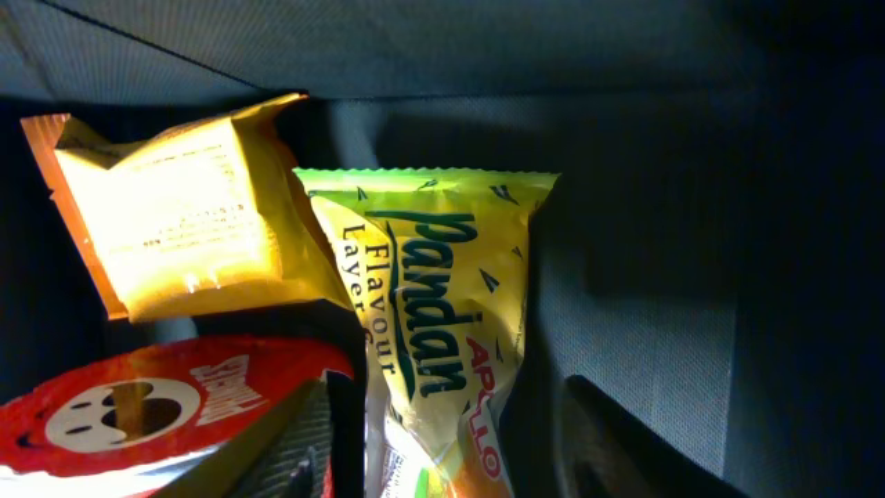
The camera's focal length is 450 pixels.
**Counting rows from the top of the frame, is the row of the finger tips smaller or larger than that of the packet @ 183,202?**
The row number is larger for the finger tips.

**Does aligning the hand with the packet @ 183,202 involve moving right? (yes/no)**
No.

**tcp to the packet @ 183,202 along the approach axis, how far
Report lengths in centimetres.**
It's 2.4 centimetres.

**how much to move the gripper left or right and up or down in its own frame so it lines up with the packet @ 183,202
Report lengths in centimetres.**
Shift 5.8 centimetres left and 3.8 centimetres up.

